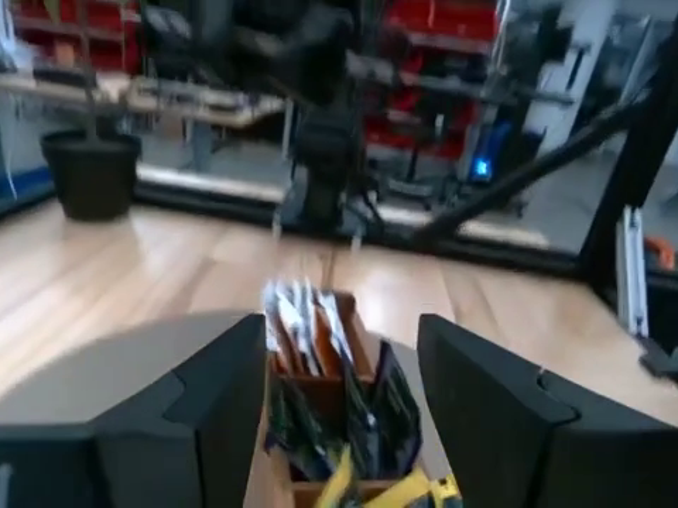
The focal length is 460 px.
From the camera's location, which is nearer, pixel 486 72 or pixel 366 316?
pixel 366 316

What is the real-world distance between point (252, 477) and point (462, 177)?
3.675 metres

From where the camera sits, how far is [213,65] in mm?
275

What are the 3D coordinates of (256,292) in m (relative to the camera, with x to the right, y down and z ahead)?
(-0.085, 0.039, 0.460)

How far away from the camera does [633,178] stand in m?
0.564

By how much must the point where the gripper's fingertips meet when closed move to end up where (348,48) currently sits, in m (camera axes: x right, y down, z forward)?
(0.004, -0.157, 0.197)

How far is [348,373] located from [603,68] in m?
4.814

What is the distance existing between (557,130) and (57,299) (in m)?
3.984

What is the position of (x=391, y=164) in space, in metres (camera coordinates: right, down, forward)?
(0.411, -0.715, 3.699)

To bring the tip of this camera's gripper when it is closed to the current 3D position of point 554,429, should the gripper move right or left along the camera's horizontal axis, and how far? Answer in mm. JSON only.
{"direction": "right", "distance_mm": 26}

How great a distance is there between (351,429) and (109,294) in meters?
0.282

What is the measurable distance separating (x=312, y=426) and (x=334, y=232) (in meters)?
0.394

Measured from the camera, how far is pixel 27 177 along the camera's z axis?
2.411 metres

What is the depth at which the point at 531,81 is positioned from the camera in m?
3.570

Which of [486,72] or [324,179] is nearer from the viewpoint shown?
[324,179]

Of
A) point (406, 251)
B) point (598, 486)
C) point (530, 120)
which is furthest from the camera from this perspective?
point (530, 120)

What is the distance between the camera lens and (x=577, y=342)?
482mm

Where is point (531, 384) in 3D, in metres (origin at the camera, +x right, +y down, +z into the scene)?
(0.029, 0.020, 0.072)

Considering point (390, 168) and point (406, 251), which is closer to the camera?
point (406, 251)

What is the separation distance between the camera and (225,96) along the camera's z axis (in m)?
2.065

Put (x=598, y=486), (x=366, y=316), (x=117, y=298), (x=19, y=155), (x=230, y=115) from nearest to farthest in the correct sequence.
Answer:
1. (x=598, y=486)
2. (x=117, y=298)
3. (x=366, y=316)
4. (x=230, y=115)
5. (x=19, y=155)

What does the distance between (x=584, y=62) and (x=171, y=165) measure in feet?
10.695

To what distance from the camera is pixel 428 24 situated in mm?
3739

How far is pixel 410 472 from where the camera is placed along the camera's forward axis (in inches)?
8.80

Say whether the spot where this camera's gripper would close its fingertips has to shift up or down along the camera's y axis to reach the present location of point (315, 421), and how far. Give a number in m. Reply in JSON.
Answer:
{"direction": "down", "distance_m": 0.066}

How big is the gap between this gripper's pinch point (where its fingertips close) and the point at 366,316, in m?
0.350

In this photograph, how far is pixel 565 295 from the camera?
58.0 centimetres
